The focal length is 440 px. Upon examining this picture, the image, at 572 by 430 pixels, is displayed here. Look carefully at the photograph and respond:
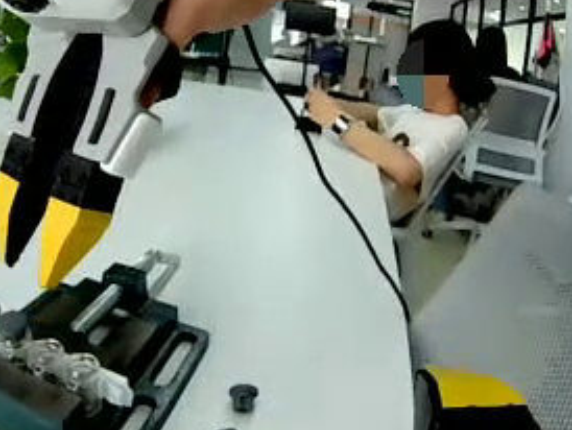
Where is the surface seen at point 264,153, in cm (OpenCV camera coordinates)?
(-4.3, -12.4, 89.0)

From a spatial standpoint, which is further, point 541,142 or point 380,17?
point 380,17

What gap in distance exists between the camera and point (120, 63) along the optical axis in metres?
0.181

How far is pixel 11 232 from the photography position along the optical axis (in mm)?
195

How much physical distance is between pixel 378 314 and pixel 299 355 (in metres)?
0.111

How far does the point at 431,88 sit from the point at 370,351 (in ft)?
3.123

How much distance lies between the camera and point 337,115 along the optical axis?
43.31 inches

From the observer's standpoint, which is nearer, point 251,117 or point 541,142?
point 251,117

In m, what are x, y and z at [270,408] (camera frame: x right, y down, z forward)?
(-0.005, 0.129, 0.278)

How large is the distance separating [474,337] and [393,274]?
187 millimetres

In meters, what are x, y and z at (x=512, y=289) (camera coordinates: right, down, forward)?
(0.174, 0.056, 0.301)

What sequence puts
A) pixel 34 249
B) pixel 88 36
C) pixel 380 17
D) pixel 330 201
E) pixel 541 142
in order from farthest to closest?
pixel 380 17 > pixel 541 142 > pixel 330 201 > pixel 34 249 > pixel 88 36

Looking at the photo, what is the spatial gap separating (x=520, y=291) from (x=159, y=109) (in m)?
1.086

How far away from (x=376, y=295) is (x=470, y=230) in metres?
2.693

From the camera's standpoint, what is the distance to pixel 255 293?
1.346 feet

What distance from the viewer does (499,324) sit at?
295mm

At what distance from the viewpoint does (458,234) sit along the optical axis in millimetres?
2798

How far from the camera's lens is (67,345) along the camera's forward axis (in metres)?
0.229

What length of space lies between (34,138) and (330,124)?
3.180 feet

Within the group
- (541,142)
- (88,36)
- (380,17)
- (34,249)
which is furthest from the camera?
(380,17)

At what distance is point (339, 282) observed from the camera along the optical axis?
18.08 inches

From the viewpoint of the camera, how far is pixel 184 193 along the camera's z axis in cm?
61.5

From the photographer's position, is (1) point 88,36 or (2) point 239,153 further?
(2) point 239,153
